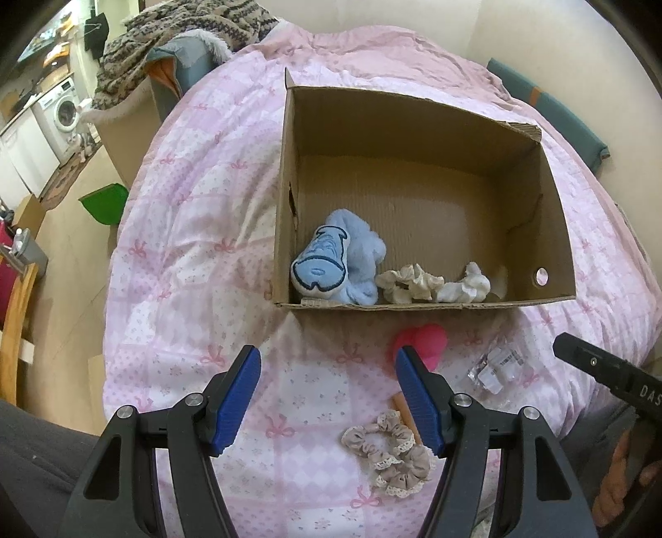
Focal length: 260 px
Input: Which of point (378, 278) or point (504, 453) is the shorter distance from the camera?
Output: Point (504, 453).
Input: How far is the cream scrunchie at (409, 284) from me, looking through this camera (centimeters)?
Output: Approximately 22.5 centimetres.
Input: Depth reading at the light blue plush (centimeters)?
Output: Approximately 19.4 centimetres.
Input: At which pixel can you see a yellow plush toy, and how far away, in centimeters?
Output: No yellow plush toy visible.
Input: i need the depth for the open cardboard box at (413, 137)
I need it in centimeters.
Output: Approximately 22.9 centimetres.
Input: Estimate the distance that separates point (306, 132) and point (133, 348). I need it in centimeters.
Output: Approximately 27.4 centimetres.
